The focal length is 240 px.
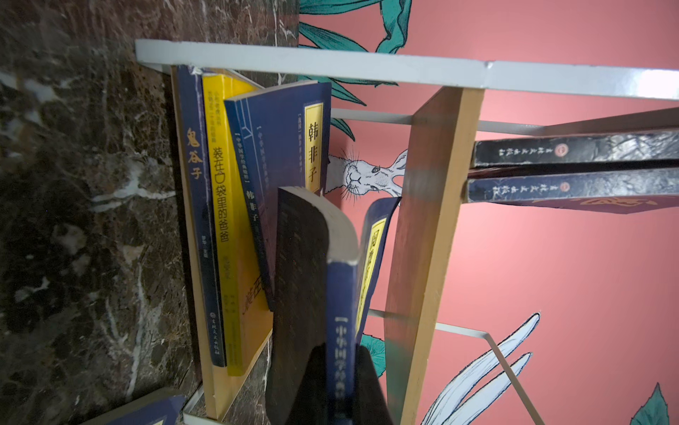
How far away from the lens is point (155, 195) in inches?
6.86

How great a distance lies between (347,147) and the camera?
0.471 meters

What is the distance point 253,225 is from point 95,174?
9.2cm

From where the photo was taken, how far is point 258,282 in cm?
21.1

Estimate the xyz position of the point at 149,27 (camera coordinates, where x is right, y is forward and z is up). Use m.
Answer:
(-0.122, 0.157, 0.119)

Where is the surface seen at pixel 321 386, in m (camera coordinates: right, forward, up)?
(-0.004, 0.068, -0.044)

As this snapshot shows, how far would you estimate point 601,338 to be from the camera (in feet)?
1.664

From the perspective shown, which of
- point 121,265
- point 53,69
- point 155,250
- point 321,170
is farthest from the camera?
point 321,170

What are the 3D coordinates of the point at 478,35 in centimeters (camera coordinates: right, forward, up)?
(23.8, 39.9, 28.9)

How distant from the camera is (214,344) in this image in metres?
0.192

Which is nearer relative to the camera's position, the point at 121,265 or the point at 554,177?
the point at 554,177

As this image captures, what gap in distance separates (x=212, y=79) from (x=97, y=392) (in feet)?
0.627

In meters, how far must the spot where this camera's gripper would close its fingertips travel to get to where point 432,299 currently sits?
0.091

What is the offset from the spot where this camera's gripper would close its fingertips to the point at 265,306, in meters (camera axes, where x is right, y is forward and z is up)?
(-0.067, 0.135, -0.027)

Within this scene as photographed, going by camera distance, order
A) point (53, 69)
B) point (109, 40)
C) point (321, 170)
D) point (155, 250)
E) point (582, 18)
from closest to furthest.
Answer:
point (53, 69), point (109, 40), point (155, 250), point (321, 170), point (582, 18)

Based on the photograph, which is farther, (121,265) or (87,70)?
(121,265)

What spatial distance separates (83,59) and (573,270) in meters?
0.731

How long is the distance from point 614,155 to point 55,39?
27.9 centimetres

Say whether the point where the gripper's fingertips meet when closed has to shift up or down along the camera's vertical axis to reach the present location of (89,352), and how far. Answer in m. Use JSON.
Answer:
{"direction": "down", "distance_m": 0.022}

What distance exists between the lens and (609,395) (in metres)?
0.533

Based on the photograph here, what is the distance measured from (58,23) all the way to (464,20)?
498 mm

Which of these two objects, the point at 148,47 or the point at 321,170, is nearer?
the point at 148,47

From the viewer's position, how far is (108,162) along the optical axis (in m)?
0.140

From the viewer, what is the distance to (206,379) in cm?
20.9

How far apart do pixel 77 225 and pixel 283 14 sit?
36.5 centimetres

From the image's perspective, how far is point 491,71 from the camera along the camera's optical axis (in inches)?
4.62

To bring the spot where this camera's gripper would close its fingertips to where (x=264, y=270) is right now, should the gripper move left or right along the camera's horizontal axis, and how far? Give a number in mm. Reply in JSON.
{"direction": "left", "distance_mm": 61}
